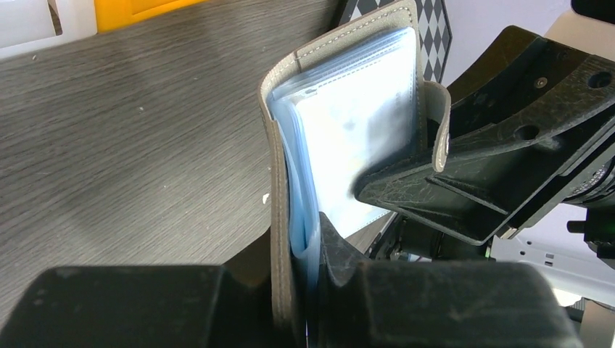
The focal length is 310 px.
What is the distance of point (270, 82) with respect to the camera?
118mm

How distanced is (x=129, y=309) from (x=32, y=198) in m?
0.176

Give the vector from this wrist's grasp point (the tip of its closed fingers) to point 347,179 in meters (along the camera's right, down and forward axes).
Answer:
(0.022, -0.016, 0.004)

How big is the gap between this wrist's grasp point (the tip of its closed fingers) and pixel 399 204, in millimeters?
51

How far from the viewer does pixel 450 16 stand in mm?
593

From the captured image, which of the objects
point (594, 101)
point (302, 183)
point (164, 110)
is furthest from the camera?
point (164, 110)

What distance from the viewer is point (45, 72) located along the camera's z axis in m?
0.156

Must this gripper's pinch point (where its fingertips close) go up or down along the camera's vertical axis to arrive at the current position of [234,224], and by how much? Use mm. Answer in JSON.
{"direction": "down", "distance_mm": 24}

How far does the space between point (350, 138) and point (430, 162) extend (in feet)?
0.126

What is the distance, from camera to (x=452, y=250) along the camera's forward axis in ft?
1.520

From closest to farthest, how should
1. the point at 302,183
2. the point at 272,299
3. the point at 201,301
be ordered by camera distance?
the point at 201,301 → the point at 272,299 → the point at 302,183

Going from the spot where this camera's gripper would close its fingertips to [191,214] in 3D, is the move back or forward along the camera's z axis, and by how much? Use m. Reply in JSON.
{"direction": "forward", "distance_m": 0.082}

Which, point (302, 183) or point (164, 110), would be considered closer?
point (302, 183)

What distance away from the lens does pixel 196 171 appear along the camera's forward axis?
0.231 meters

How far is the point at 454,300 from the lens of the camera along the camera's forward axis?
0.031m

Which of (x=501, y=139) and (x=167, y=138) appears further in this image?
(x=167, y=138)

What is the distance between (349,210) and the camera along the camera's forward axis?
163 mm

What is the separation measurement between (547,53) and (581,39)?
1.9 centimetres

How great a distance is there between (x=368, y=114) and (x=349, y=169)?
1.09 inches

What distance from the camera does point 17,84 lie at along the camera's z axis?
5.84 inches

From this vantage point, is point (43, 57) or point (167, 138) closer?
point (43, 57)

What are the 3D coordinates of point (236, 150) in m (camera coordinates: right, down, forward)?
(-0.058, -0.020, 0.257)

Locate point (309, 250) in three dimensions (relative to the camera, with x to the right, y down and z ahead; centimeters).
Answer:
(0.0, 2.2, 9.0)

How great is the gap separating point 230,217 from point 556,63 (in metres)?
0.234

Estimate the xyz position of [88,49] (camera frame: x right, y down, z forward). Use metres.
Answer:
(-0.119, -0.068, 0.168)

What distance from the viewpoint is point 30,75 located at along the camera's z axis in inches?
5.97

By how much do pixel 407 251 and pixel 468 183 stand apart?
39.1cm
